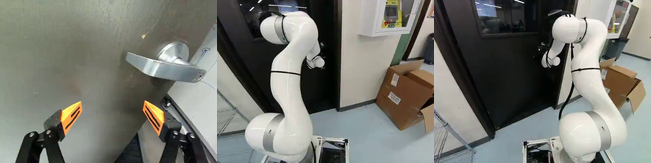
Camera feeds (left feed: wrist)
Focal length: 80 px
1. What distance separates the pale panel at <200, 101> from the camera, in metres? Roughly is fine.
Somewhere near 0.45 metres.
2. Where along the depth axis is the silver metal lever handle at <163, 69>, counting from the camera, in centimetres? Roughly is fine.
12 centimetres or so.
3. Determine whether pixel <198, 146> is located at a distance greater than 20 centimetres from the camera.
No
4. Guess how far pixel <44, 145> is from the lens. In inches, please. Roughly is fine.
It's about 4 inches away.
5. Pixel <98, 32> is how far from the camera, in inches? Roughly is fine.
5 inches from the camera.
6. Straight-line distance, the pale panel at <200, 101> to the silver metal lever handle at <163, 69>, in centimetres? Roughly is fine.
~56 centimetres
